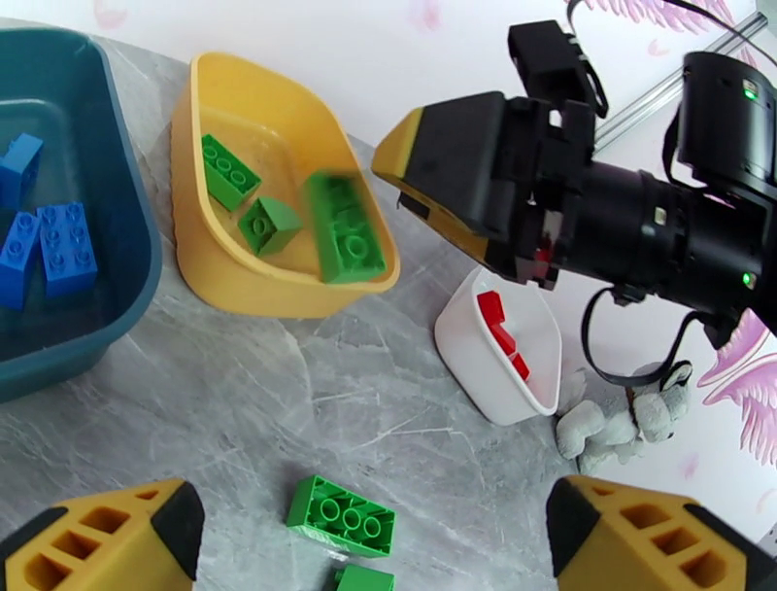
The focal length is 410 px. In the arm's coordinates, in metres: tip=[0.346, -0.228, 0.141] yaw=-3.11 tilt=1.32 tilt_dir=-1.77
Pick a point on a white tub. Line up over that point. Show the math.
White tub: at (465, 361)
Spot straight below the gripper: (198, 537)
Offset right in the image ≈ 0.208 m
Offset up in the image ≈ 0.195 m
Image right, in the arm's axes = (cos(yaw), sin(yaw)) = (cos(-3.11), sin(-3.11)) = (-1.000, -0.032)
Image up, in the arm's axes = (-sin(yaw), cos(yaw)) = (0.032, -1.000)
Move = offset right × image right + offset up × image up = 0.208 × (-1.000, -0.032) + 0.195 × (0.032, -1.000) = (-0.202, -0.202) m
Goal = tip + move = (0.346, -0.228) + (-0.202, -0.202) = (0.144, -0.430) m
Distance to move = √((-0.202)² + (-0.202)²) = 0.286 m
Lined up to begin with (within 0.02 m)? 0.286 ≥ 0.02, so no
